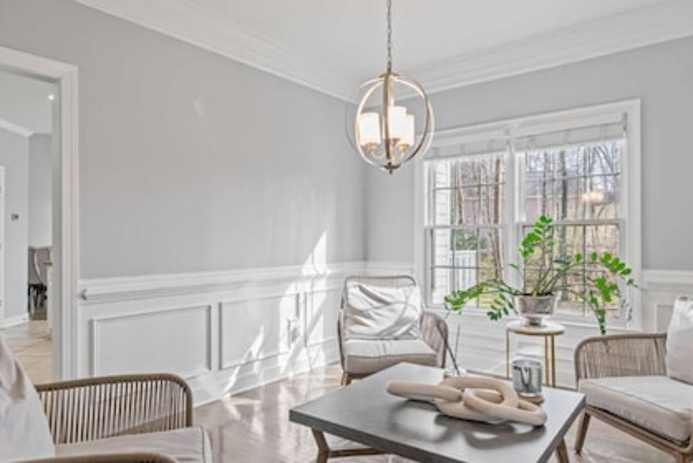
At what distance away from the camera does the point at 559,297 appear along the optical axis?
156 inches

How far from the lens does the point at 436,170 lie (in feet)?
15.4

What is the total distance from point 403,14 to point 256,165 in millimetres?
1549

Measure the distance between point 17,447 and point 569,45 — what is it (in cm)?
411

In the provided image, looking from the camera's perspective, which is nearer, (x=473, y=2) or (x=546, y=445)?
(x=546, y=445)

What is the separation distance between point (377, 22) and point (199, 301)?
7.74 ft

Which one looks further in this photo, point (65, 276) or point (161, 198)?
point (161, 198)

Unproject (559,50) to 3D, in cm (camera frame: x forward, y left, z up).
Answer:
(389, -164, 138)

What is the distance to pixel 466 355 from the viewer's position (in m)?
4.35

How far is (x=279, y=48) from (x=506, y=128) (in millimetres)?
1971

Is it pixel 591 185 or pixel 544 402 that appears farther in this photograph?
pixel 591 185

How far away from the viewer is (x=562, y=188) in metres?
3.99

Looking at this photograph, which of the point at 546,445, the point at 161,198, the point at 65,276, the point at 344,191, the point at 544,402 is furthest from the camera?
the point at 344,191

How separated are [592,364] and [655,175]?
163cm

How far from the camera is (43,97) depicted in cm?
564

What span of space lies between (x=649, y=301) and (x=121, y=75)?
3.84 meters

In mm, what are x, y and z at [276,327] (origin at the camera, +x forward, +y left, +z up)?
(4099, 579, -795)

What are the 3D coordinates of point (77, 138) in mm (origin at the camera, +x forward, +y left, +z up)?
(2871, 1534, 526)

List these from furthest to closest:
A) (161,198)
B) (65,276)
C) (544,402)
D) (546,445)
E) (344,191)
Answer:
(344,191) > (161,198) > (65,276) > (544,402) > (546,445)

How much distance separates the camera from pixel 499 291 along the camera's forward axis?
3.59 meters

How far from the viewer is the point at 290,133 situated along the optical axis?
4.30 meters

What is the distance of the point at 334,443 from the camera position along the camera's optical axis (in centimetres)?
279

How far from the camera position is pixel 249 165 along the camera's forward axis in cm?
392
